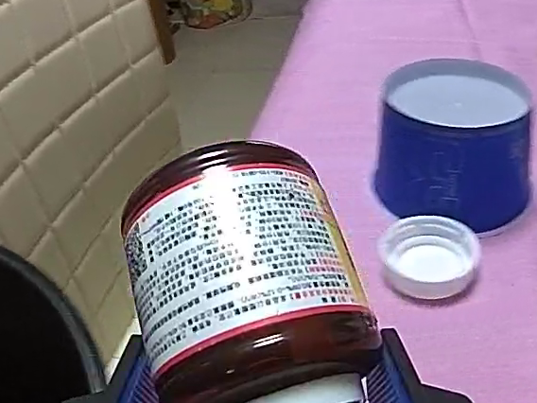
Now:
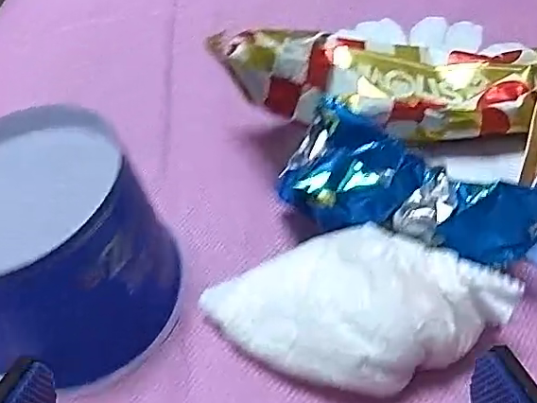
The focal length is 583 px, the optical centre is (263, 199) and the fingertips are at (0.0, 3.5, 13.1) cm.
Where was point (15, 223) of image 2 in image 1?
[464, 110]
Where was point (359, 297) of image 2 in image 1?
out of view
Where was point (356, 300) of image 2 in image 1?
out of view
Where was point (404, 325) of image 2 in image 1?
out of view
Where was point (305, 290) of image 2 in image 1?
out of view
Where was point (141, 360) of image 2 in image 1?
[512, 225]
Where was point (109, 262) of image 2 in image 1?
[517, 150]
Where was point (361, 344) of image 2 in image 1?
out of view
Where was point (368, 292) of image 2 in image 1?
out of view
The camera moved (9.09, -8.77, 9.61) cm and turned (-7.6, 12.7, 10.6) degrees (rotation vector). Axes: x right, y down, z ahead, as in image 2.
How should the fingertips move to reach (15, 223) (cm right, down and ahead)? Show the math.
In image 1: (464, 110)
Lens distortion: too large to triangulate
Depth ≈ 14.7 cm
Right of the camera ≈ -6.7 cm
Down from the camera ≈ 0.7 cm
From the fingertips = (right, down, depth) - fingertips = (-6.7, 0.7, 14.7) - (0.0, 3.5, 13.1) = (-6.7, -2.8, 1.6) cm
Between the fingers? no
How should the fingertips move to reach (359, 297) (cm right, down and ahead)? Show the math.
In image 1: out of view, so can't triangulate
Depth ≈ 14.8 cm
Right of the camera = (x - centre x) · depth / focal length = (359 - 263) · 14.8 / 583 = 2.4 cm
Down from the camera = (y - centre y) · depth / focal length = (297 - 199) · 14.8 / 583 = 2.5 cm
From the fingertips = (right, down, depth) - fingertips = (2.4, 2.5, 14.8) - (0.0, 3.5, 13.1) = (2.4, -1.0, 1.7) cm
Between the fingers? no
